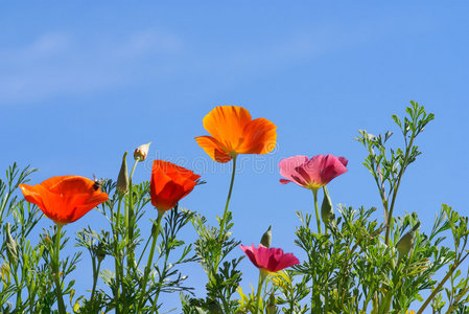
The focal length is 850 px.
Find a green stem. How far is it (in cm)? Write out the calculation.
Location: (225, 216)
Endpoints: (211, 278), (236, 155)
Apparent size = sqrt((236 - 211)^2 + (278 - 155)^2) = 126 px
Real size: about 9.3 cm
Distance from the camera = focal length * real size / apparent size = 850 * 9.3 / 126 = 62.7 cm
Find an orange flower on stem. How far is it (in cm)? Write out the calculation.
Location: (235, 141)
Endpoints: (210, 277), (241, 108)
Apparent size = sqrt((241 - 210)^2 + (277 - 108)^2) = 172 px
Real size: about 13.0 cm
Distance from the camera = focal length * real size / apparent size = 850 * 13.0 / 172 = 64.2 cm
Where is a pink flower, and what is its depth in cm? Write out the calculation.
Location: (311, 170)
Endpoints: (280, 173), (346, 166)
Apparent size = sqrt((346 - 280)^2 + (173 - 166)^2) = 66 px
Real size: about 5.1 cm
Distance from the camera = focal length * real size / apparent size = 850 * 5.1 / 66 = 65.7 cm
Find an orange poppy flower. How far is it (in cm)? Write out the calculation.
Location: (65, 197)
Endpoints: (24, 197), (108, 198)
Apparent size = sqrt((108 - 24)^2 + (198 - 197)^2) = 84 px
Real size: about 6.1 cm
Distance from the camera = focal length * real size / apparent size = 850 * 6.1 / 84 = 61.7 cm
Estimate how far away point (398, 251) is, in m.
0.62
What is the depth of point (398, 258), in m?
0.62
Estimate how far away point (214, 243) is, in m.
0.62
